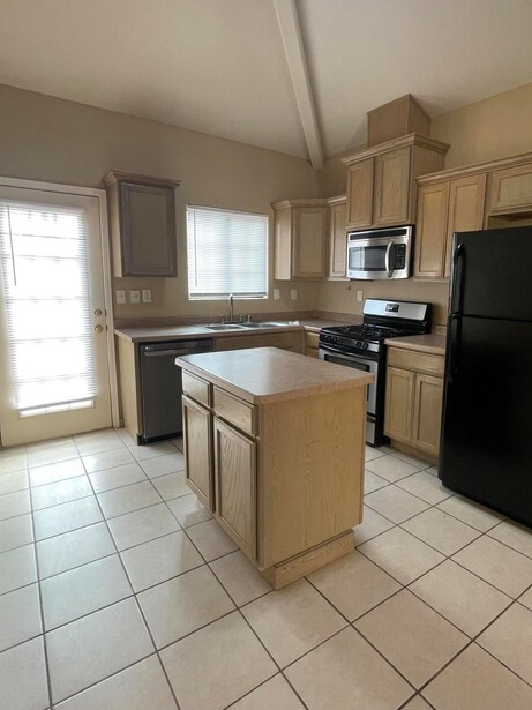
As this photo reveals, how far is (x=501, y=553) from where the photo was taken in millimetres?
2084

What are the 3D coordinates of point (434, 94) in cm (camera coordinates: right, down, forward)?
(137, -211, 311)

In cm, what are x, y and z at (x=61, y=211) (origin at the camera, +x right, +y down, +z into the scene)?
(-162, -116, 344)

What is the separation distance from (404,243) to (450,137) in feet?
3.19

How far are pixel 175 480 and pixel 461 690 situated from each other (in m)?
2.05

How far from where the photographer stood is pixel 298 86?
3.47 meters

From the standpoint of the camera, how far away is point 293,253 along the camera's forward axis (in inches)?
170

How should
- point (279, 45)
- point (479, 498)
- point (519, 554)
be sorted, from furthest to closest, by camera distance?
point (279, 45) → point (479, 498) → point (519, 554)

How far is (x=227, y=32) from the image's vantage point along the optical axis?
2.96 metres

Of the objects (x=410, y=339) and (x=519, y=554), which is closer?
(x=519, y=554)

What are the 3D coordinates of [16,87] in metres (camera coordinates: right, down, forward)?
(-1.83, -2.00, 3.17)

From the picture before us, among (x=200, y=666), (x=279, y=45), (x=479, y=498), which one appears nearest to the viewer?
(x=200, y=666)

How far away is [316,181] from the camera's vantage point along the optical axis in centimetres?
475

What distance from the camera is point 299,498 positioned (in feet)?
6.32

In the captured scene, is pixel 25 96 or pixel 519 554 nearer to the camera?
pixel 519 554

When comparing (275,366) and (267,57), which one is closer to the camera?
(275,366)

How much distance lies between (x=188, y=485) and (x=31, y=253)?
7.34ft

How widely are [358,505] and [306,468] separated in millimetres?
436

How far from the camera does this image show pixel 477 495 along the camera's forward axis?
98.3 inches

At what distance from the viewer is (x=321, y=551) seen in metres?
2.05

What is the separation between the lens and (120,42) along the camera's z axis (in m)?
2.95

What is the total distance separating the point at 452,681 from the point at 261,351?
179 centimetres

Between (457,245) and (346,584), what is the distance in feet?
6.52
